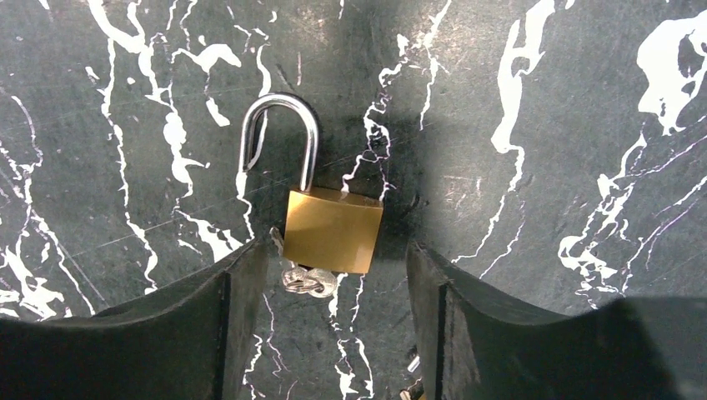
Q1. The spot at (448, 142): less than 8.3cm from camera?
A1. no

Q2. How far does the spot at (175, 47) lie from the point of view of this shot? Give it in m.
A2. about 0.129m

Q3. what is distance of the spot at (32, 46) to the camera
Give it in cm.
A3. about 13.0cm

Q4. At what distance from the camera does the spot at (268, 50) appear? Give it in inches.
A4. about 5.0in

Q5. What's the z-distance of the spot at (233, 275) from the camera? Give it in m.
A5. about 0.101m

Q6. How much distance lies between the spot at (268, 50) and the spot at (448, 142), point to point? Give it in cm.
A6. about 7.4cm

